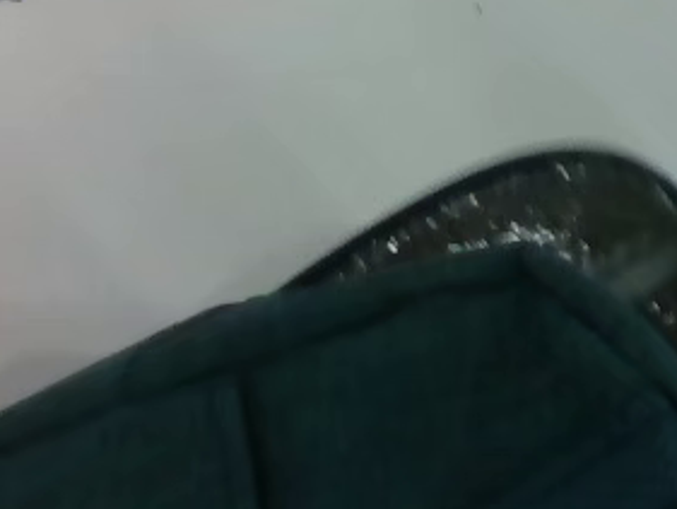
Check whether the distance from the camera to the point at 54,377 is below 84 cm. Reply YES or NO. Answer: YES
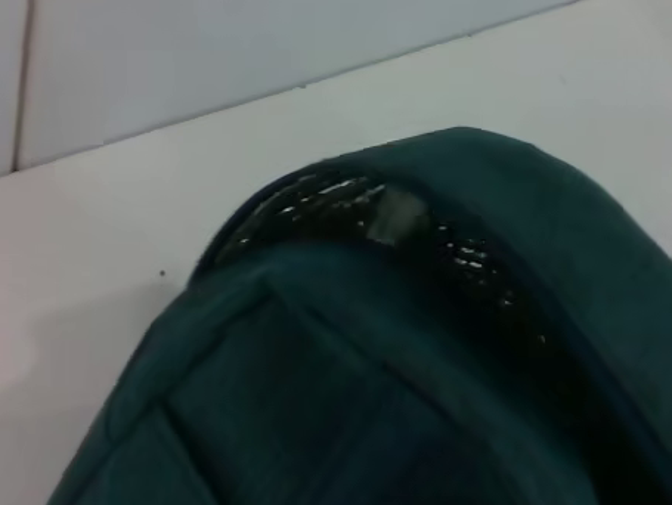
Check whether the distance from the camera to the point at 542,99 is below 100 cm. Reply YES or NO. Answer: YES
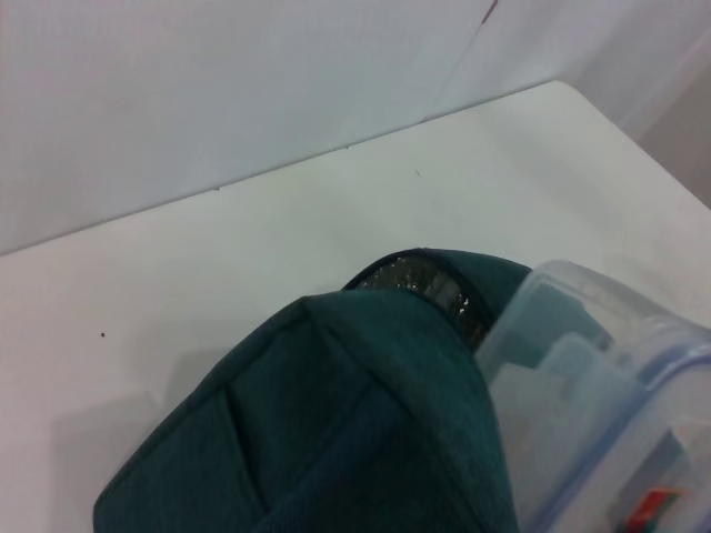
Check whether the distance from the camera to the point at 542,20 is below 30 cm. Reply YES or NO. Answer: NO
